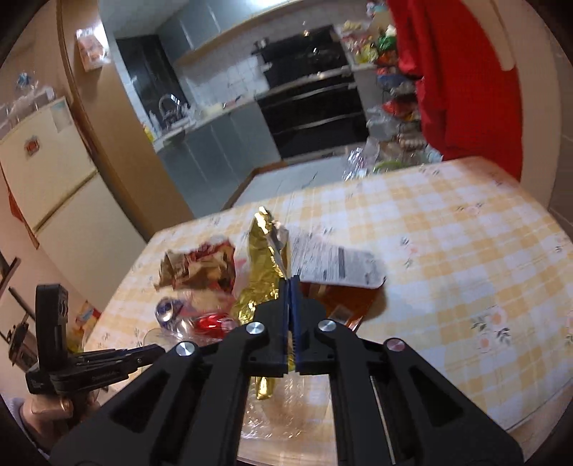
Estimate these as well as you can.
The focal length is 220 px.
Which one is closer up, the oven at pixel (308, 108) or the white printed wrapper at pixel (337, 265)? white printed wrapper
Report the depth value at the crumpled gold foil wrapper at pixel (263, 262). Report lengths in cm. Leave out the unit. 15.2
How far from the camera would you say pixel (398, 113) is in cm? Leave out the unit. 109.7
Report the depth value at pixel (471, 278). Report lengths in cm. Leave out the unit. 22.7
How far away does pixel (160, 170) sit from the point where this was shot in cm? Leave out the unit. 109.8
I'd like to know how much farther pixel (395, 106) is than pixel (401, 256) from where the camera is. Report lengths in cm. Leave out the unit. 77.7
